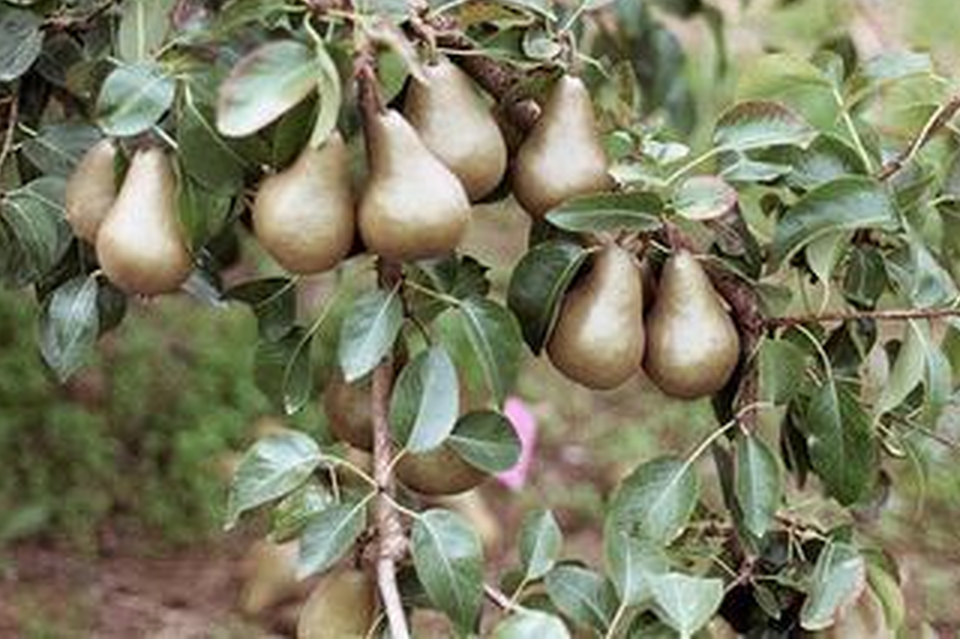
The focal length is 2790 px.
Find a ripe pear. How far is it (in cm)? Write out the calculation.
Pixel: (688, 331)
Edge pixels: (682, 250), (694, 397)
Size in the image = √((694 − 682)² + (397 − 250)²) = 147 px
True size ≈ 9.3 cm
Depth = focal length × true size / size in the image = 2790 × 9.3 / 147 = 176.5 cm
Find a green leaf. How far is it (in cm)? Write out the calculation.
Pixel: (832, 214)
Edge pixels: (772, 241), (883, 193)
Size in the image = √((883 − 772)² + (241 − 193)²) = 121 px
True size ≈ 7.5 cm
Depth = focal length × true size / size in the image = 2790 × 7.5 / 121 = 172.9 cm
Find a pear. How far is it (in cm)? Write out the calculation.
Pixel: (601, 322)
Edge pixels: (586, 385), (619, 247)
Size in the image = √((619 − 586)² + (385 − 247)²) = 142 px
True size ≈ 8.9 cm
Depth = focal length × true size / size in the image = 2790 × 8.9 / 142 = 174.9 cm
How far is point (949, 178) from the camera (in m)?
2.045
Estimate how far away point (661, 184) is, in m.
1.727
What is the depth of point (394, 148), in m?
1.610
